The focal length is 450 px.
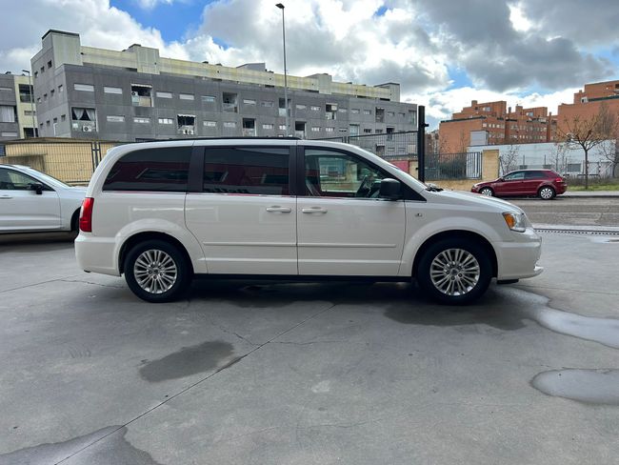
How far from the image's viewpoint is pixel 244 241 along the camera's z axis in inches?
205

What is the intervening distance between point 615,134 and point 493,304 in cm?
5324

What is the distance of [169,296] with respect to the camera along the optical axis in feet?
17.8

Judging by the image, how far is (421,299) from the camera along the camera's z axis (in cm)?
543

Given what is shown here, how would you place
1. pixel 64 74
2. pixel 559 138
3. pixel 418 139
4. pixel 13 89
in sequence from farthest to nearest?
pixel 13 89 → pixel 64 74 → pixel 559 138 → pixel 418 139

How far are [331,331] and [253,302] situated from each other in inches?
54.0

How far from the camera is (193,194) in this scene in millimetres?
5234

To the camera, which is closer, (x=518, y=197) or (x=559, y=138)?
(x=518, y=197)

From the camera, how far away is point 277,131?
238ft

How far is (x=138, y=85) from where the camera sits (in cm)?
6062

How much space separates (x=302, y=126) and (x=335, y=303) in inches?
3001

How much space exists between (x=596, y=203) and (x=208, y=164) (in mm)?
19598

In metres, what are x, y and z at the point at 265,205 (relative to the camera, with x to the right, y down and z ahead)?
(-0.50, -0.31, 5.11)

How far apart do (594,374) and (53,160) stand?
22.5m

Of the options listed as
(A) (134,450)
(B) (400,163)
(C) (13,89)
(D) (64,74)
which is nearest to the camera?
(A) (134,450)

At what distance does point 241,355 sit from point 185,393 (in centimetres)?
71

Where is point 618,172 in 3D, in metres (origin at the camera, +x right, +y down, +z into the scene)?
(24.34, -4.69, 35.69)

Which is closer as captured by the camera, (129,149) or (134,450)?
(134,450)

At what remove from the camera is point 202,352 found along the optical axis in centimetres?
399

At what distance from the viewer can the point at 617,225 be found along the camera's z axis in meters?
12.2

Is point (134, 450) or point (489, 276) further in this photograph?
point (489, 276)

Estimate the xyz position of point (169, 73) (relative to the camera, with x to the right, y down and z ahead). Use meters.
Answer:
(-22.29, -25.33, 72.38)

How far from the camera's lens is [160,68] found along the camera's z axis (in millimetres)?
71625
